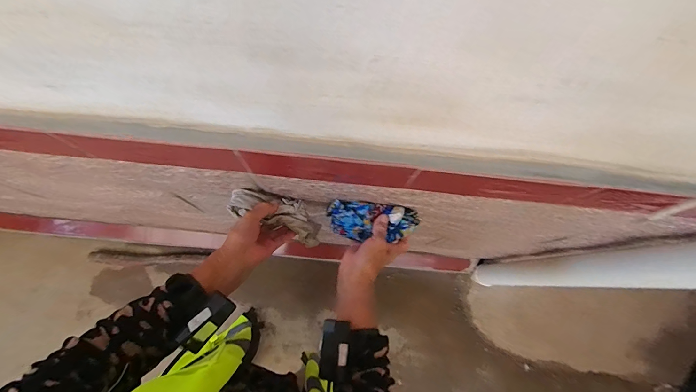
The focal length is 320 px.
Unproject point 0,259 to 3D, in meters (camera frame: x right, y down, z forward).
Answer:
(-1.449, 0.264, 1.302)

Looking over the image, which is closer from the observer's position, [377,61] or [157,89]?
[377,61]

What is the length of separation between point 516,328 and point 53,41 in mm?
1500

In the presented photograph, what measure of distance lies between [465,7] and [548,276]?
0.93m

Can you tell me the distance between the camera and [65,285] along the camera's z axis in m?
1.28

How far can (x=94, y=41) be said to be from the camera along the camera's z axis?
8.56 inches

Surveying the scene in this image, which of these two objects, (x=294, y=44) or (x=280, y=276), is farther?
(x=280, y=276)

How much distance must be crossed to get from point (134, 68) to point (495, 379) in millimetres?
1460

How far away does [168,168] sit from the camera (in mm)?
445

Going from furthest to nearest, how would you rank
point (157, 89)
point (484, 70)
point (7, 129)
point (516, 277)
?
1. point (516, 277)
2. point (7, 129)
3. point (157, 89)
4. point (484, 70)

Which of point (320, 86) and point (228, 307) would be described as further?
point (228, 307)

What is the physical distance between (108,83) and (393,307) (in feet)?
4.37

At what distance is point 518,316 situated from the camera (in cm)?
125.8

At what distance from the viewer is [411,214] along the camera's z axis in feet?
1.75

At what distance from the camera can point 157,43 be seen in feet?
0.70

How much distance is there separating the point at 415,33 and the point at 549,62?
0.09 meters

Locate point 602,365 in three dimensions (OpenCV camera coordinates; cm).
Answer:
(116.4, 77.9, 147.4)

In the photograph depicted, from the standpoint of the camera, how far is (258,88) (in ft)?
0.84

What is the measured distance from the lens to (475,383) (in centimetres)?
123.8

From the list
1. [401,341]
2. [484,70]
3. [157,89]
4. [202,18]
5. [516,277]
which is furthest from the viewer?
[401,341]

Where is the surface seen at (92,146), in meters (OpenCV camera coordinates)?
(-0.303, -0.059, 0.373)

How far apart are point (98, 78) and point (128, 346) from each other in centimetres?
27.8

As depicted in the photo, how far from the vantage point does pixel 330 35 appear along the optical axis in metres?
0.19
